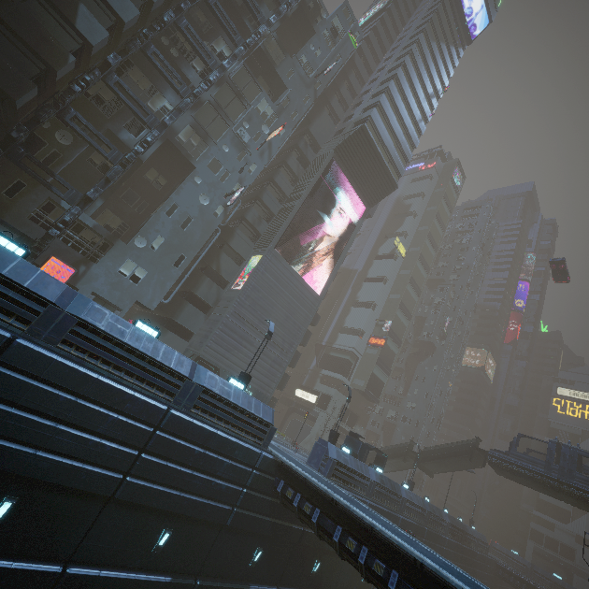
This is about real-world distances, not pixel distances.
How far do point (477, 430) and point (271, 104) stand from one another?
90.4 meters

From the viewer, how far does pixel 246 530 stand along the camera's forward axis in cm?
1552

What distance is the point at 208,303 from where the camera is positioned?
1132 inches

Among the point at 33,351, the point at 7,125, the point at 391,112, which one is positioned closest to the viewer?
the point at 33,351

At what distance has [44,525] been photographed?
33.9 ft

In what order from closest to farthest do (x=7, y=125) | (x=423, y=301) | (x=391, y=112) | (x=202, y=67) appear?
(x=7, y=125), (x=202, y=67), (x=391, y=112), (x=423, y=301)

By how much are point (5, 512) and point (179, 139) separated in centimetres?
2546

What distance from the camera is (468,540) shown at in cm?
3749

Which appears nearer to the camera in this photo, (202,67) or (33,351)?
(33,351)

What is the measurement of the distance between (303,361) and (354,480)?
116ft

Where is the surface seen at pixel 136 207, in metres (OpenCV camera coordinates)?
(-14.38, -7.93, 27.14)

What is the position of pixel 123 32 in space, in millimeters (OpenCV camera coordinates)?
(-11734, -18047, 20567)

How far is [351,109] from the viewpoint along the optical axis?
4028cm

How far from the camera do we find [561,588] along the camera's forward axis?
1876 inches

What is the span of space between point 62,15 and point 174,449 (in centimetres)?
2527

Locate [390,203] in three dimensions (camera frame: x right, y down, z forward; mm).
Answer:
(23101, -21923, 72064)

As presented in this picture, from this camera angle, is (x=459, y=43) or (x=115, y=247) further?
(x=459, y=43)

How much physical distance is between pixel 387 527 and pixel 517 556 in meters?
64.1

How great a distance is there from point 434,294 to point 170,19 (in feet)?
230

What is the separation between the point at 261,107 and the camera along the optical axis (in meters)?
30.3

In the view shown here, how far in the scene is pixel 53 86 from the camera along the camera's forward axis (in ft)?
61.9

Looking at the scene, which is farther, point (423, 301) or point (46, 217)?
point (423, 301)

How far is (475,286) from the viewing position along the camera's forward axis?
245 ft
